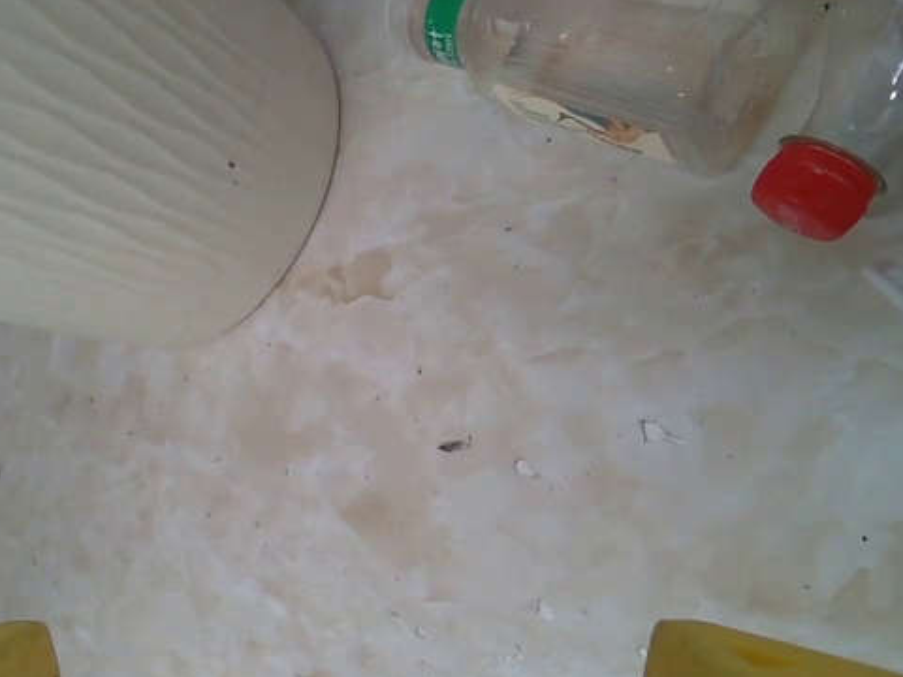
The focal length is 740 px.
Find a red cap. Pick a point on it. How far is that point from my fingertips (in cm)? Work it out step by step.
Where the fingertips would meet: at (351, 658), depth ≈ 9.3 cm
Red cap: at (817, 190), depth ≈ 21.0 cm
Forward = object depth - fingertip depth = 21.0 - 9.3 = 11.7 cm
Right of the fingertips ≈ 13.4 cm
Down from the fingertips ≈ -8.9 cm
Distance = √(forward² + right² + down²) = √(11.7² + 13.4² + (-8.9)²) = 19.9 cm
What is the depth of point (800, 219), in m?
0.217
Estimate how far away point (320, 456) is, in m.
0.358
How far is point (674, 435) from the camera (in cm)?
26.1
